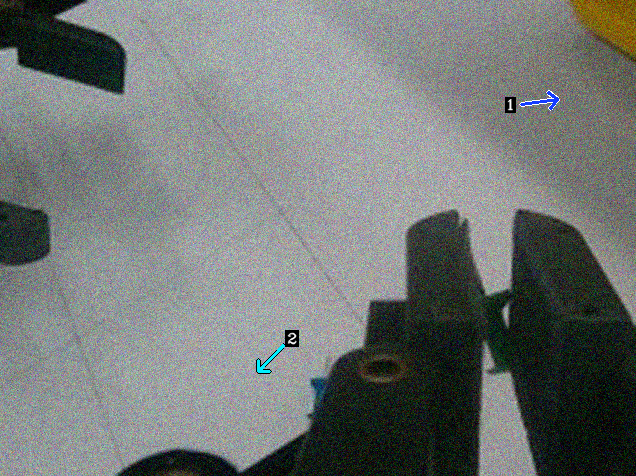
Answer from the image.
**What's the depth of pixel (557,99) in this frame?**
26.6 centimeters

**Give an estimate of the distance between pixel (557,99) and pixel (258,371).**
16.7 centimeters

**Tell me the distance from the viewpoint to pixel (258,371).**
23.4 centimeters

